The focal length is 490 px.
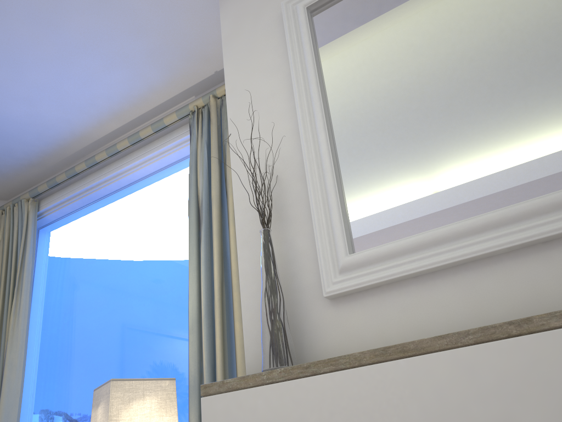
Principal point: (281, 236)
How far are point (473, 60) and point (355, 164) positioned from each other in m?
0.35

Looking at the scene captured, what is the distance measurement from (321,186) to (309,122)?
0.64 ft

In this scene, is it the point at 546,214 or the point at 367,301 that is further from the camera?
the point at 367,301

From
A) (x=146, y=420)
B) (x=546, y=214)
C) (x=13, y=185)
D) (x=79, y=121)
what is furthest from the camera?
(x=13, y=185)

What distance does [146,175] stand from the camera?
2.38 meters

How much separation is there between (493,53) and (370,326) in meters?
0.67

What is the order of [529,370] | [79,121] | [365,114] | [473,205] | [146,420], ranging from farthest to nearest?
[79,121] > [146,420] > [365,114] > [473,205] > [529,370]

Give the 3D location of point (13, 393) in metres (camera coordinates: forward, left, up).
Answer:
(2.23, 1.23, -0.72)

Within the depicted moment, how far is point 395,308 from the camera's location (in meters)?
1.04

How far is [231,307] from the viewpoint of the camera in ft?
5.59

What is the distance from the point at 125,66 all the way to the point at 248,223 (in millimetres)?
1117

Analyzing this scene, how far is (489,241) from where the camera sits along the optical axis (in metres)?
0.95

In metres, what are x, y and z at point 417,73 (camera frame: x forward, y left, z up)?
(1.17, -0.33, 0.39)

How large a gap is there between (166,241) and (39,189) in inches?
35.7

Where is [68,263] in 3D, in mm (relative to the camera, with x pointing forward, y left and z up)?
(2502, 1095, -135)

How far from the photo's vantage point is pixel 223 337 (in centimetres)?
163

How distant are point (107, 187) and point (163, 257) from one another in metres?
0.58

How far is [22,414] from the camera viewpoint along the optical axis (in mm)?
2334

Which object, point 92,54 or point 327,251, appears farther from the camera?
point 92,54

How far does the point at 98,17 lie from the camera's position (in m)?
1.79

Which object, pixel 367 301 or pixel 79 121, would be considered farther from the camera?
pixel 79 121

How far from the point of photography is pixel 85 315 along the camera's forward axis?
2.30 m

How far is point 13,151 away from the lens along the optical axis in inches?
96.8
